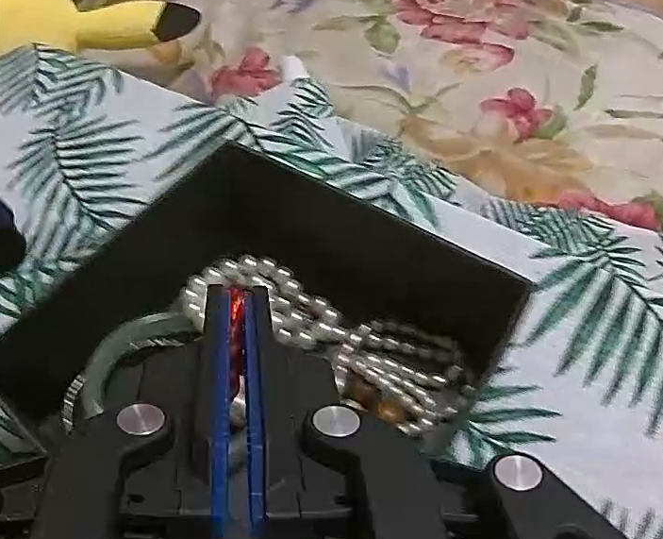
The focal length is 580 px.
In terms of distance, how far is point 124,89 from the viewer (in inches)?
13.11

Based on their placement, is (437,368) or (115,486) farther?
(437,368)

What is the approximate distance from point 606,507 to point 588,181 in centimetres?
55.5

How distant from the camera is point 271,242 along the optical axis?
0.231 m

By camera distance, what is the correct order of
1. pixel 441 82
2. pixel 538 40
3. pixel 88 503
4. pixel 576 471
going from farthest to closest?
pixel 538 40 → pixel 441 82 → pixel 576 471 → pixel 88 503

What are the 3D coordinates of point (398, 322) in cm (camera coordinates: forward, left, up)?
(21.9, -2.5, -2.0)

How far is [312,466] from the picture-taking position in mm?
80

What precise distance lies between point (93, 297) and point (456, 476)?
151 mm

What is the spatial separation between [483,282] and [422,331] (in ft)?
0.134

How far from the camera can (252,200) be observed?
0.222 metres

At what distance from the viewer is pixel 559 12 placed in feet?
2.999

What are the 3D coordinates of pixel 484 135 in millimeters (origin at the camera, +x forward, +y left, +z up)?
(709, -197, 162)

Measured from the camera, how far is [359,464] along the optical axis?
3.00 inches

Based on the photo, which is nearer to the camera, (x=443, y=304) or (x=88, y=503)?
(x=88, y=503)

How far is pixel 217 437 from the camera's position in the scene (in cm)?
8.3

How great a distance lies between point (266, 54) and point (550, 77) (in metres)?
0.435

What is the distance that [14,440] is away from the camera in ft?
0.653
